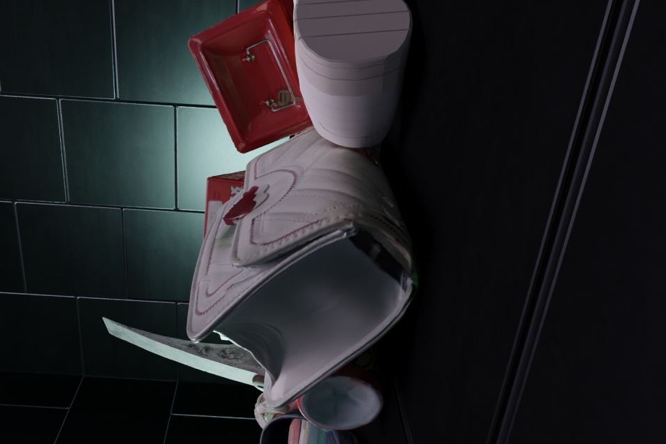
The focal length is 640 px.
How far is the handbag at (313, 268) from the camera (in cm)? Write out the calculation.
Endpoints: (370, 158), (195, 340)
Physical size ≈ 17.5 cm
Size in pixels = √((370 − 195)² + (340 − 158)²) = 252 px
Depth = focal length × physical size / size in pixels = 640 × 17.5 / 252 = 44.4 cm
